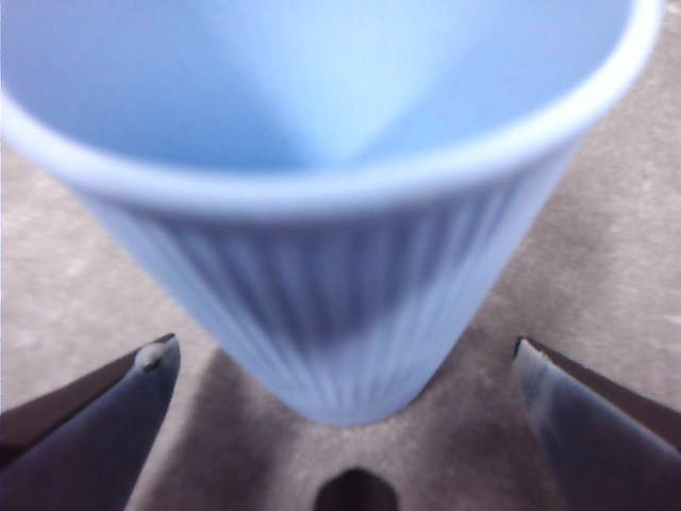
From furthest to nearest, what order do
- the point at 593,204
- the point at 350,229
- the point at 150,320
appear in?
the point at 593,204, the point at 150,320, the point at 350,229

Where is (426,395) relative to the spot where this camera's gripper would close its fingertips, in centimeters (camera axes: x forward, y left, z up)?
(0.3, -2.2, -1.4)

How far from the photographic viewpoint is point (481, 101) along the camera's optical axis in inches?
3.42

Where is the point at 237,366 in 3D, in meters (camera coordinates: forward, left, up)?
(0.143, 0.033, -0.034)

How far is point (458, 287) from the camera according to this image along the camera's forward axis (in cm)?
6.3

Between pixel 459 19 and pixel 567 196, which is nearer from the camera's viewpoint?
pixel 459 19

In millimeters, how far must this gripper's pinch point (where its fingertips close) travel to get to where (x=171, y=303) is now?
63

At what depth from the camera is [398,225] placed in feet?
0.138

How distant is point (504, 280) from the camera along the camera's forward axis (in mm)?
158

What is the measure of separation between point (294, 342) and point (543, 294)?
0.112 metres

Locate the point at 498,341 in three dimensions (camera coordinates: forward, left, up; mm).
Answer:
(146, -45, -26)

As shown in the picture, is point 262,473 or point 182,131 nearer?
point 182,131

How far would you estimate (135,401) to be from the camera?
10.6 cm

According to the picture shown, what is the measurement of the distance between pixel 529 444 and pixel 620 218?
3.59 inches

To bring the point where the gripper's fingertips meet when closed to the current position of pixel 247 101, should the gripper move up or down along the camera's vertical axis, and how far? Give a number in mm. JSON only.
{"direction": "up", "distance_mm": 59}

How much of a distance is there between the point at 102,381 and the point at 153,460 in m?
0.042

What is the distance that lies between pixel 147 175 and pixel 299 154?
0.082 meters

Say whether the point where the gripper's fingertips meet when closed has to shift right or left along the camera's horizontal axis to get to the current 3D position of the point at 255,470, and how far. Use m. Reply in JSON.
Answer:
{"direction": "left", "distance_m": 0.024}

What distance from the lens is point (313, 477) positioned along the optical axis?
125mm

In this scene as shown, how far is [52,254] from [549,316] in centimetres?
17.0

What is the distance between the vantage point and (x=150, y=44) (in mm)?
83

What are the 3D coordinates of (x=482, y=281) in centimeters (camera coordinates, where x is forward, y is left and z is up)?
(7.1, -2.0, -0.4)

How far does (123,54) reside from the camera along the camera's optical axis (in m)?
0.077

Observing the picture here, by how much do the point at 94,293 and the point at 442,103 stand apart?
129 millimetres

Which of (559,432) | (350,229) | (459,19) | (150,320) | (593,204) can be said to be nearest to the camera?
(350,229)

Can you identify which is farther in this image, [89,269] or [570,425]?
[89,269]

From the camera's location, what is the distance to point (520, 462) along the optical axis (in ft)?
0.412
